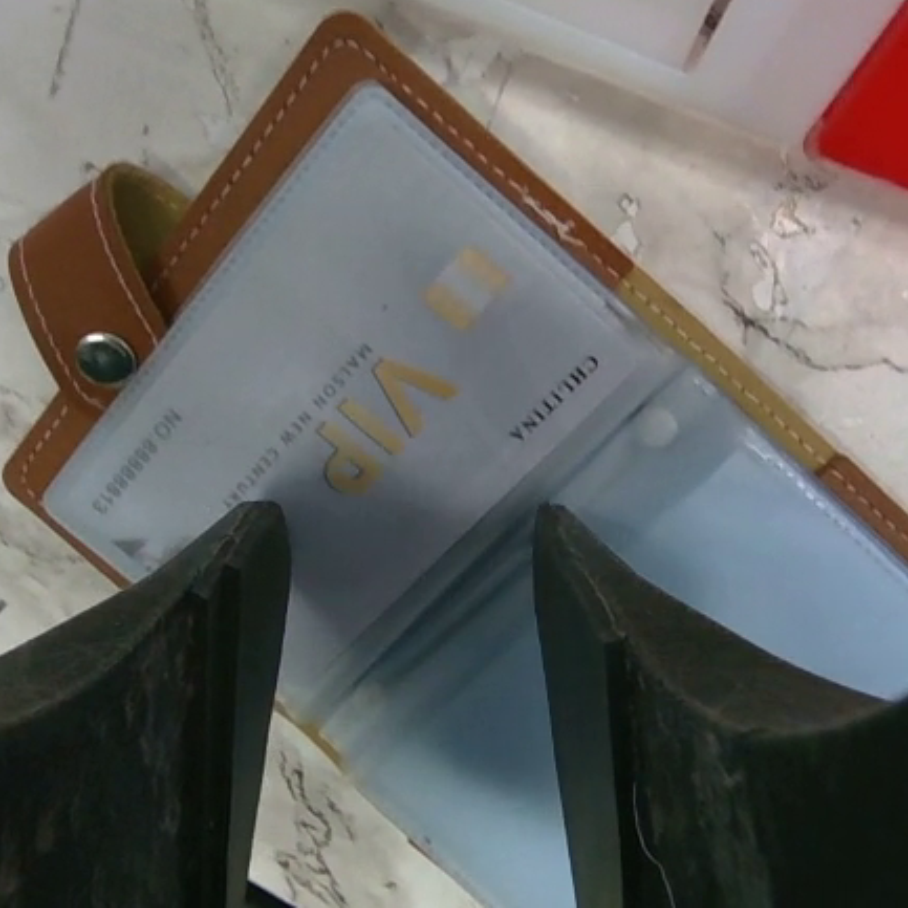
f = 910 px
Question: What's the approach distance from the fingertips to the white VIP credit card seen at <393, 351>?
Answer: 0.013 meters

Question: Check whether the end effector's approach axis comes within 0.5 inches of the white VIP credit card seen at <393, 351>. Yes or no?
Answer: No

